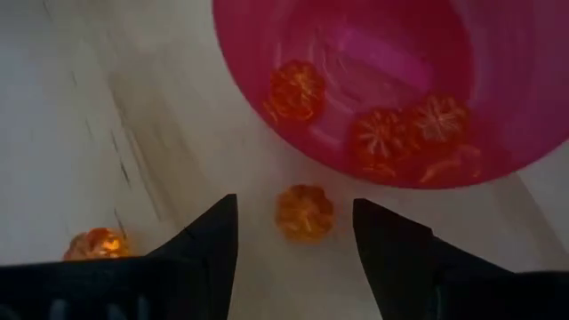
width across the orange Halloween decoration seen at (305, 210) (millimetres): 22
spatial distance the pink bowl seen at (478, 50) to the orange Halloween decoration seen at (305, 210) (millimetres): 101
